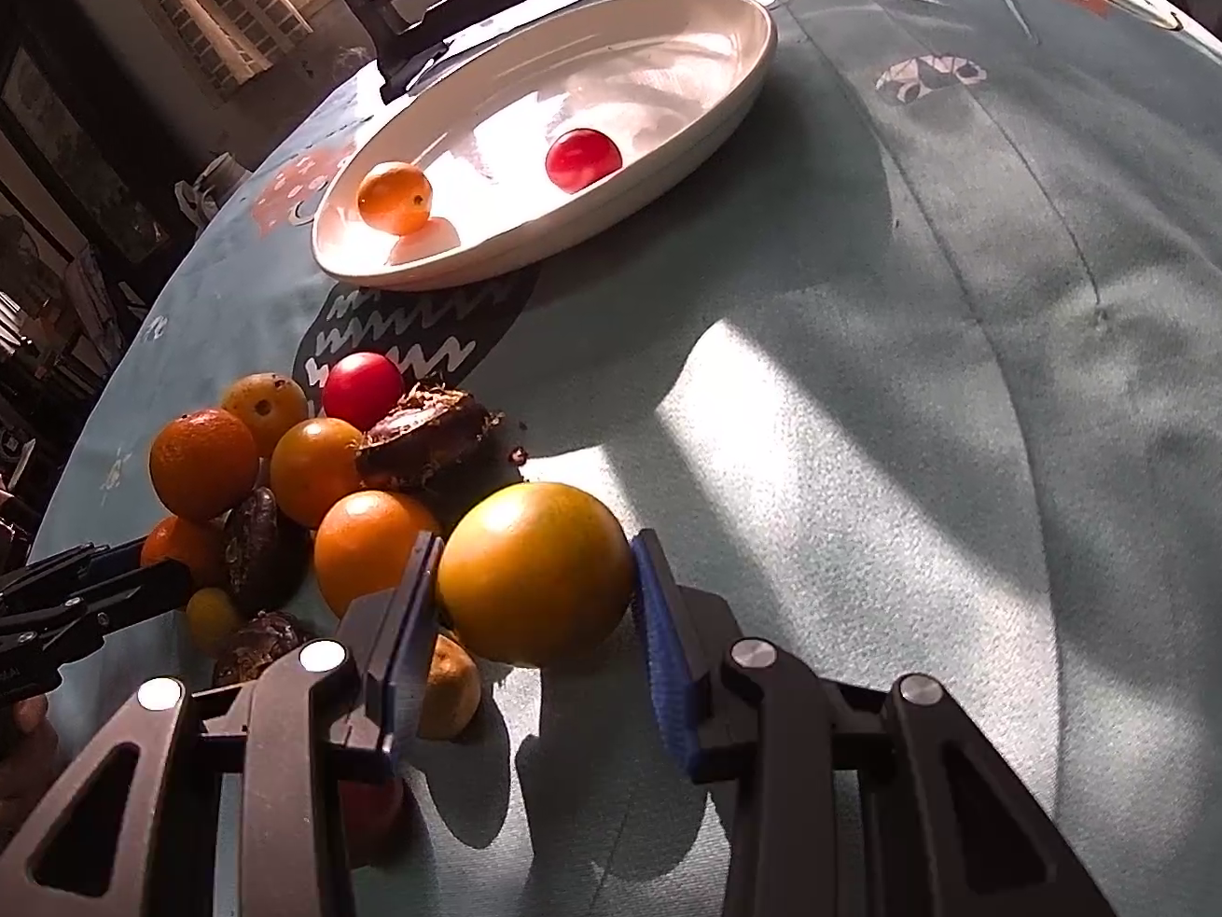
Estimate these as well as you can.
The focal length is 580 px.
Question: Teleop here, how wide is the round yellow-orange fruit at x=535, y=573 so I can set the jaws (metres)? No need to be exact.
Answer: 0.04 m.

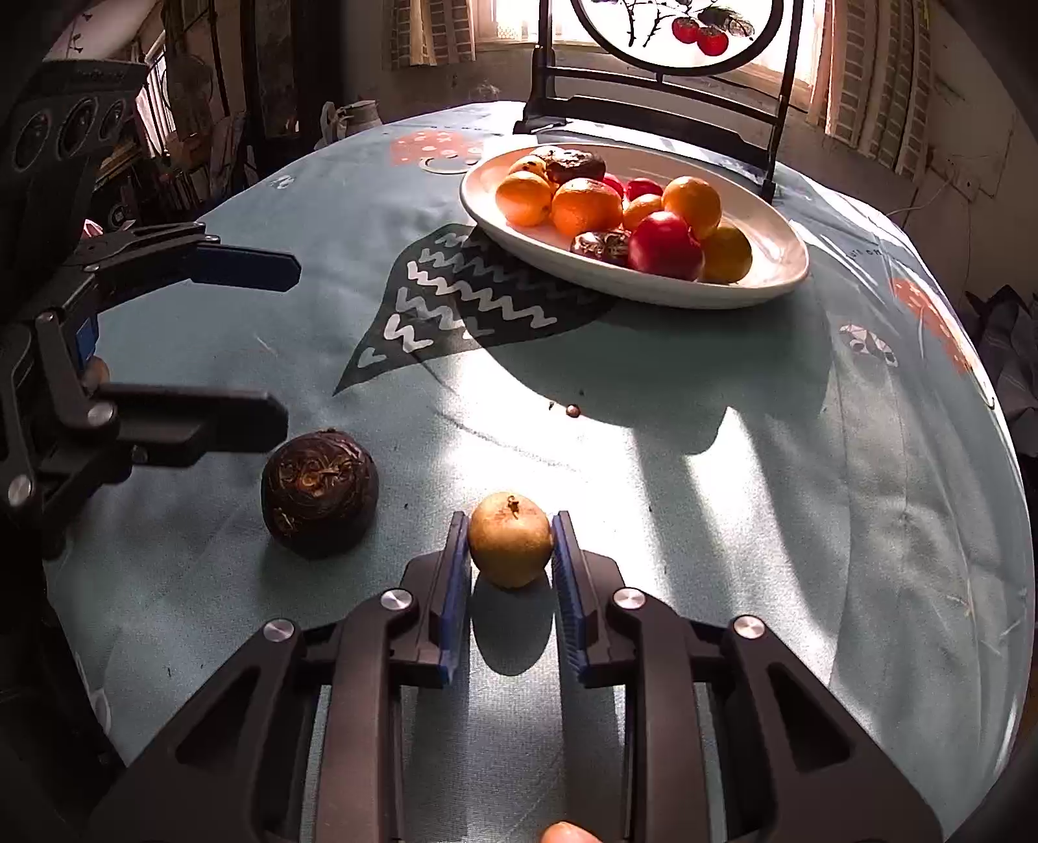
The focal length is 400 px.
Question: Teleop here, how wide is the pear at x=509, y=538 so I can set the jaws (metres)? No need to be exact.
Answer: 0.02 m.

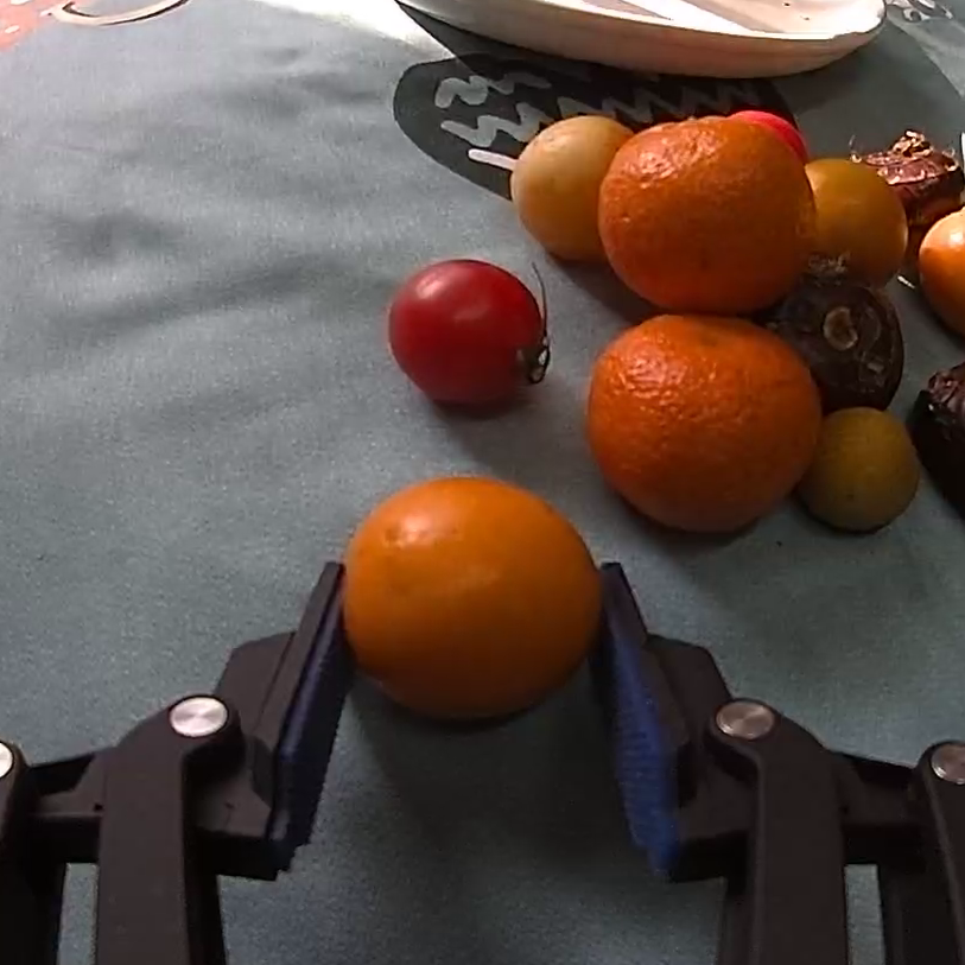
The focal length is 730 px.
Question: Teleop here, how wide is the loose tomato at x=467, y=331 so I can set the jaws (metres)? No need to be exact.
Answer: 0.03 m.

